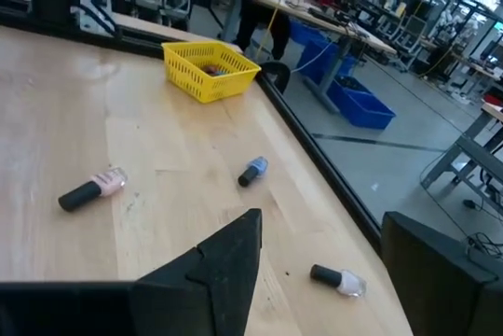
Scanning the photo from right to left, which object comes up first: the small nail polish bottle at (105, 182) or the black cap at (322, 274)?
the black cap
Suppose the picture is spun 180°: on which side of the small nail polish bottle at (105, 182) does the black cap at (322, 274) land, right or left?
left
